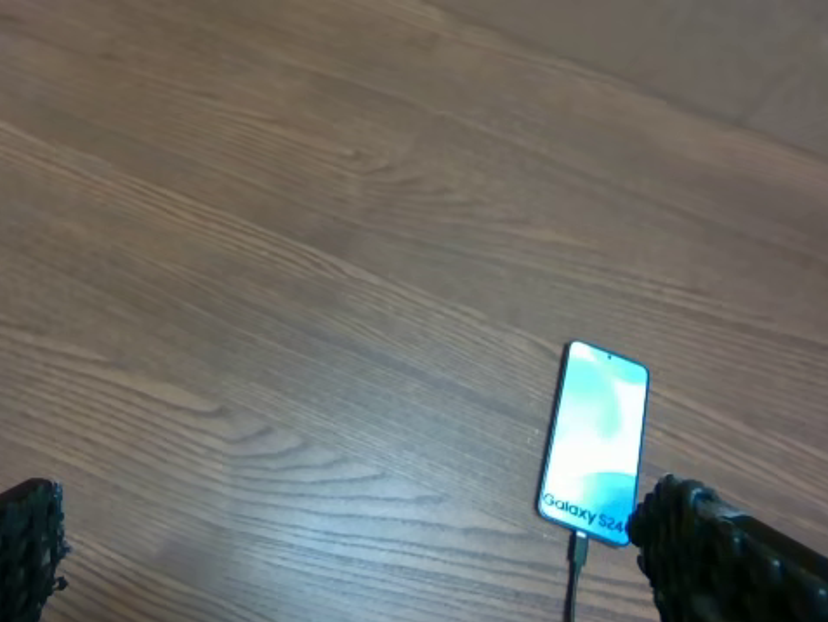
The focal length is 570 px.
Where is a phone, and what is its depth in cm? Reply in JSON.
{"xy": [594, 457], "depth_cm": 45.2}
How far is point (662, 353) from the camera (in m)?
0.51
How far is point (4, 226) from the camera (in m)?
0.47
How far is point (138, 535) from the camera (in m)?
0.39
